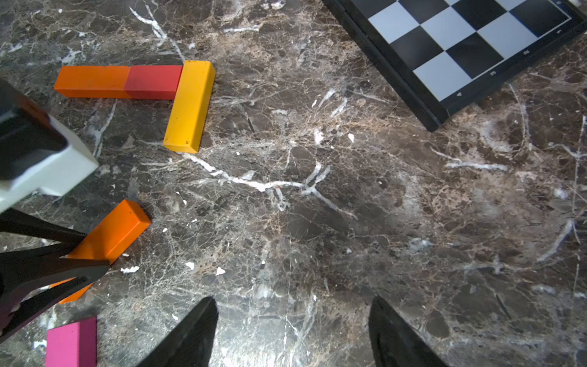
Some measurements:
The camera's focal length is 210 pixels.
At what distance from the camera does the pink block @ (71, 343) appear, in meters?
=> 0.165
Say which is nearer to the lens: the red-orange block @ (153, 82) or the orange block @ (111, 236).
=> orange block
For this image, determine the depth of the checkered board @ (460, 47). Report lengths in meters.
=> 0.172
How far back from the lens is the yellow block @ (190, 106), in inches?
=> 8.0
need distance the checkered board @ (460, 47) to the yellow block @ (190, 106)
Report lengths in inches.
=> 9.7
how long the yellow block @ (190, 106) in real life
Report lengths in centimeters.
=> 9.3
